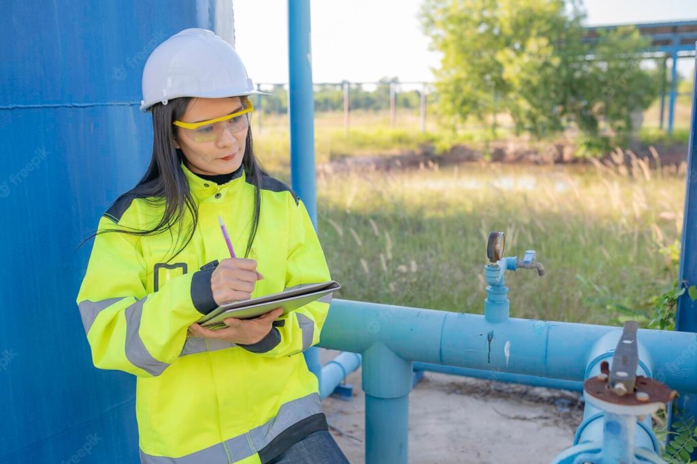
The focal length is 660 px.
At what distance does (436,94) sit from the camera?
45.9 feet

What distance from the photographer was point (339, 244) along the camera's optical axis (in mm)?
5496

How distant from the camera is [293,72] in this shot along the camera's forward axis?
2621 millimetres

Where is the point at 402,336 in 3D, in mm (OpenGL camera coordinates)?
(185, -356, -2271)

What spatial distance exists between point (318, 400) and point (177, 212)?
65cm

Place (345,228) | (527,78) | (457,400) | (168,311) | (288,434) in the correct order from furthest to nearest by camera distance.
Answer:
(527,78), (345,228), (457,400), (288,434), (168,311)

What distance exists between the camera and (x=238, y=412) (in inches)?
65.2

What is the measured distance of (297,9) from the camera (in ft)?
8.48

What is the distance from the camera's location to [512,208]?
5523 millimetres

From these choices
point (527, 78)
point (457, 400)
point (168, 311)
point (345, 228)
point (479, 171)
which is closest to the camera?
point (168, 311)

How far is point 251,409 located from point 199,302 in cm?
43

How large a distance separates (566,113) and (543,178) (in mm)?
6670

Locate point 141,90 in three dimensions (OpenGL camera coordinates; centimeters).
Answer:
(-62, 42, -197)

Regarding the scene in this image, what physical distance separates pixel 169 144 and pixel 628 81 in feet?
44.1

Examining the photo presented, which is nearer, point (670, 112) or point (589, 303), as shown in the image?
point (589, 303)

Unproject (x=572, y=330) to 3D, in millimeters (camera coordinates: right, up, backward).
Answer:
(718, -316, -2125)

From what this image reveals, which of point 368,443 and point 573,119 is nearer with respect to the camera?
point 368,443

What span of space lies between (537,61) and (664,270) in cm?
1012

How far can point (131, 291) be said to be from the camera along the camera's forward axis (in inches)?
60.2

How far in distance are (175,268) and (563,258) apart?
12.0 feet

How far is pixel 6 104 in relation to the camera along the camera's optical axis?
1685 mm

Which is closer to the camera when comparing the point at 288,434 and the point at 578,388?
the point at 288,434

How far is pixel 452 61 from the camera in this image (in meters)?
13.6
